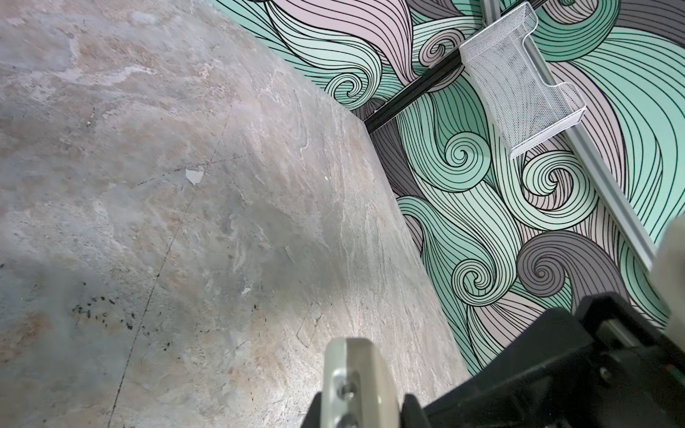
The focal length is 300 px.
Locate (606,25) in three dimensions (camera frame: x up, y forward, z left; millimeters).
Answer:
(376, 636, -566)

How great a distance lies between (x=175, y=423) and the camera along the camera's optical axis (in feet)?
0.621

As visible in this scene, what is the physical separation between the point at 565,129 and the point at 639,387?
68.4cm

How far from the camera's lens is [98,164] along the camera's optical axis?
0.233 m

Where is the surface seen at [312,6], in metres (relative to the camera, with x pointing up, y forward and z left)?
(0.353, 0.581, 0.052)

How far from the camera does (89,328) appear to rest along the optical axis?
0.182 metres

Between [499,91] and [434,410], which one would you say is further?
[499,91]

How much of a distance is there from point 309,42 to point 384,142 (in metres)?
0.345

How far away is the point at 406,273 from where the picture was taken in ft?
1.999

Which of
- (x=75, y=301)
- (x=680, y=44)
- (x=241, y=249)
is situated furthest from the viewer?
(x=680, y=44)

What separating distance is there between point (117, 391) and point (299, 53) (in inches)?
24.51

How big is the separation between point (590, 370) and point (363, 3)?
2.185 ft

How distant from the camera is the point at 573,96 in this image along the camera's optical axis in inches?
23.48

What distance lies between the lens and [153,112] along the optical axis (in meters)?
0.296

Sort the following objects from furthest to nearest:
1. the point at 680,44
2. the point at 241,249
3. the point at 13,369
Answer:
1. the point at 680,44
2. the point at 241,249
3. the point at 13,369

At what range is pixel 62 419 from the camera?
0.508 ft

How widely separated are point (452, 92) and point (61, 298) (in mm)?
850

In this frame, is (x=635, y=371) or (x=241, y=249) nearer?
(x=635, y=371)

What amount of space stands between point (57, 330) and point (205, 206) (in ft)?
0.458

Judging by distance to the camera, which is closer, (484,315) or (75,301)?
(75,301)

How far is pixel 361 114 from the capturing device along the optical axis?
2.894 feet

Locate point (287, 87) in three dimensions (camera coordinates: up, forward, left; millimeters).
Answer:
(207, 557, 95)

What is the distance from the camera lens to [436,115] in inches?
32.47
